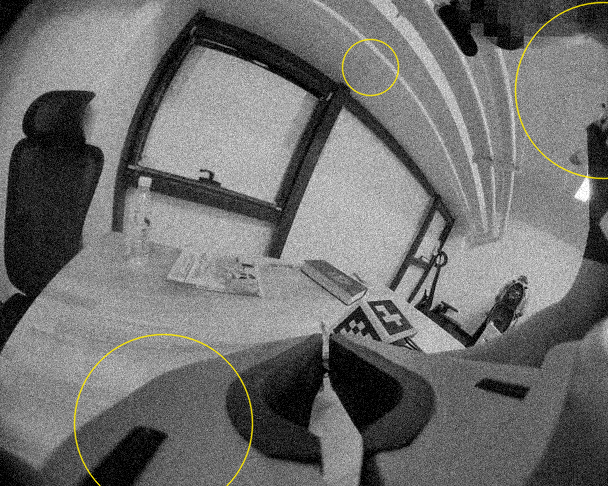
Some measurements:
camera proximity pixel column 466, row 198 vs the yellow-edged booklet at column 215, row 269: the yellow-edged booklet at column 215, row 269
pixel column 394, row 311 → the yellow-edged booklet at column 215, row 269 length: 496 mm
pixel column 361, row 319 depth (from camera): 178 mm
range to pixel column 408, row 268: 2107 mm
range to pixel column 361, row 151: 1139 mm
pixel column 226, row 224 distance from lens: 958 mm
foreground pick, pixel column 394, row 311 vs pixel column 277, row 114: pixel column 394, row 311
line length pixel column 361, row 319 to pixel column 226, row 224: 963 mm
